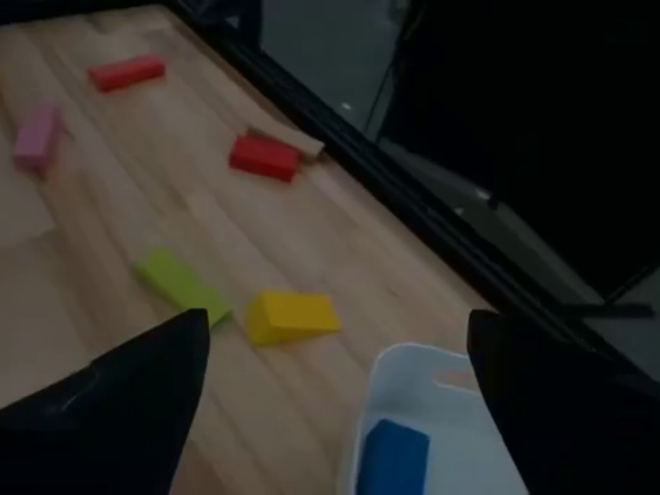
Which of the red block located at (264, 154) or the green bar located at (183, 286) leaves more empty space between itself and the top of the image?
the green bar
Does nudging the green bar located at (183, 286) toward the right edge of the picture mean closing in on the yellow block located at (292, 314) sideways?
yes
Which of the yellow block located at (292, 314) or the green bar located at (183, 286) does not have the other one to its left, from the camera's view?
the green bar
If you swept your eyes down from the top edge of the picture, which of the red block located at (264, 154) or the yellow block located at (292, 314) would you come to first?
the red block
